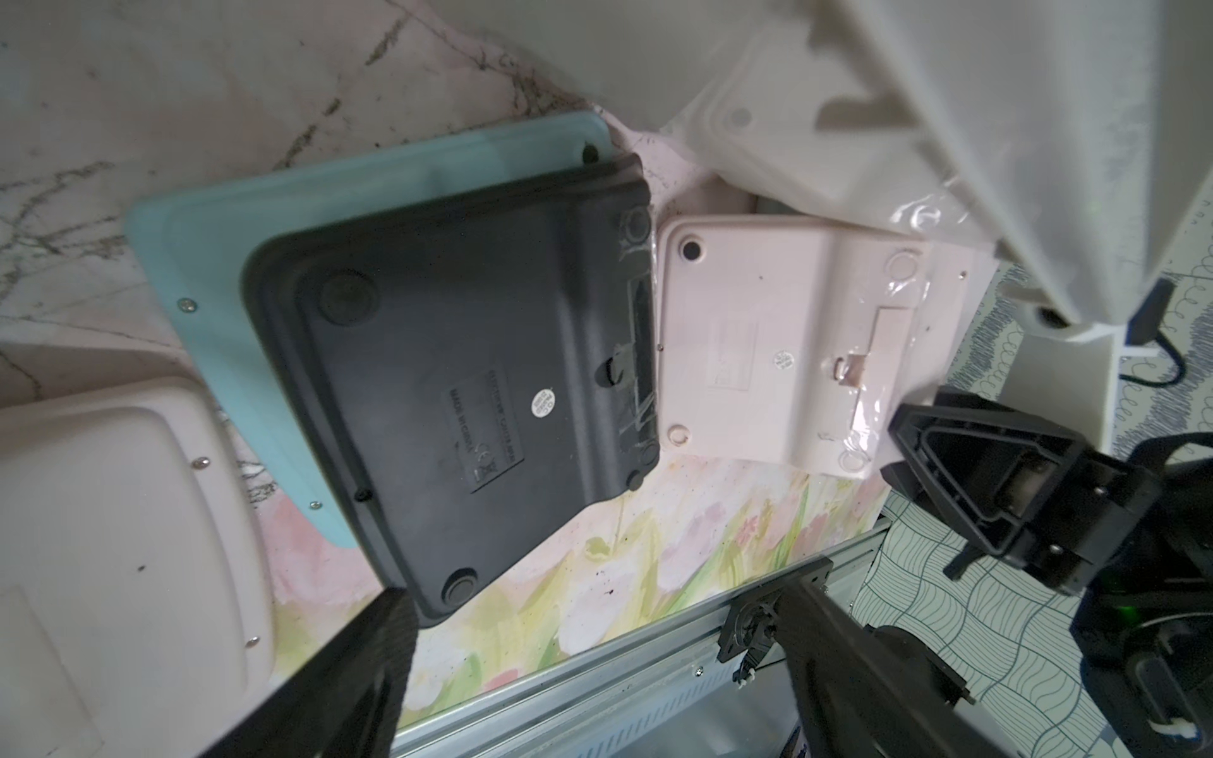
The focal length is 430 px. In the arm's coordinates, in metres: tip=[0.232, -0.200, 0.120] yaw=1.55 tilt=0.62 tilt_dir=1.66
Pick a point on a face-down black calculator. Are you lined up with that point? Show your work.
Face-down black calculator: at (458, 367)
Going straight down, the gripper lands at: (501, 481)
Gap right in the picture ≈ -0.009 m
Gap up in the picture ≈ 0.040 m
Picture right, in the arm's axes = (cos(yaw), sin(yaw)) = (cos(1.55), sin(1.55)) = (0.021, 1.000)
Picture up, in the arm's axes = (-sin(yaw), cos(yaw)) = (-1.000, 0.021)
Move = gap right * picture right + gap up * picture up = -0.009 * (0.021, 1.000) + 0.040 * (-1.000, 0.021) = (-0.040, -0.008) m
New position = tip + move = (0.232, -0.200) + (-0.040, -0.008) = (0.192, -0.208) m
Length of the move = sqrt((-0.040)^2 + (-0.008)^2) = 0.041 m
Lined up (within 0.02 m)? 0.041 >= 0.02, so no
